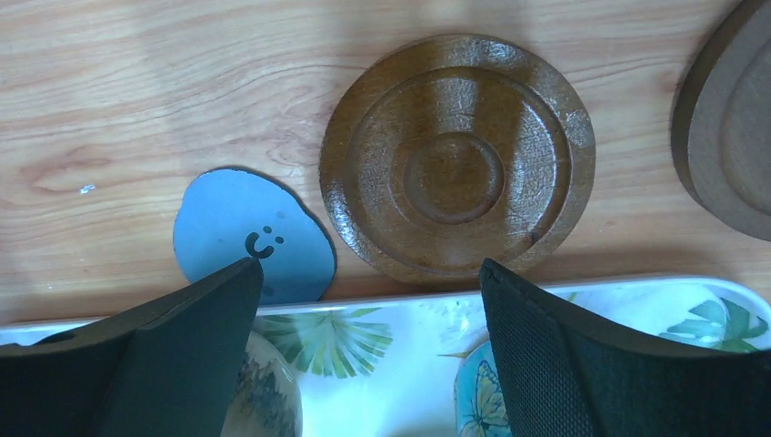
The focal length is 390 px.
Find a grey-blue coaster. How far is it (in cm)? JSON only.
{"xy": [242, 218], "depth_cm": 18.8}
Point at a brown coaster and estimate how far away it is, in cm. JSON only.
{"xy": [456, 166], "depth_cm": 16.2}
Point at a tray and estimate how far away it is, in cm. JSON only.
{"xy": [375, 352], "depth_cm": 21.3}
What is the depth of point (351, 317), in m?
0.204
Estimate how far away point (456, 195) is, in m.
0.167
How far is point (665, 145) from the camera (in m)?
0.153
